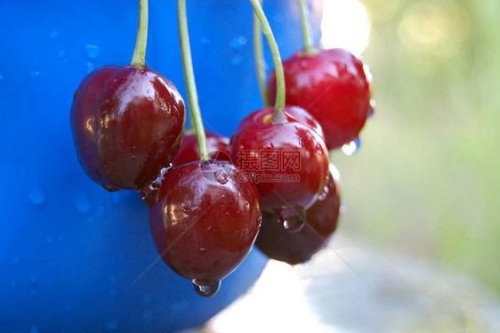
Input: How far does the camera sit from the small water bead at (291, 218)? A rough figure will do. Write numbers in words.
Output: Six inches
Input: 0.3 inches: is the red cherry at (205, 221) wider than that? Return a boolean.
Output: True
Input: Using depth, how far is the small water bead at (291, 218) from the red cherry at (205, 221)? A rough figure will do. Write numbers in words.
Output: One inch
